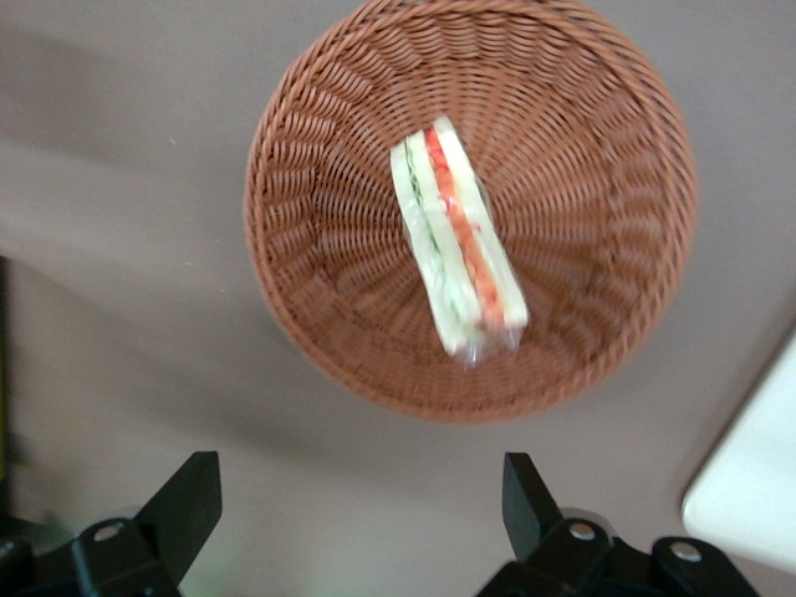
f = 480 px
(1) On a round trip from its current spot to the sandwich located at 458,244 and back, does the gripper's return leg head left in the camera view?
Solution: yes
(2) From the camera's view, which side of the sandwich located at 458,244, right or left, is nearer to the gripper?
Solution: left
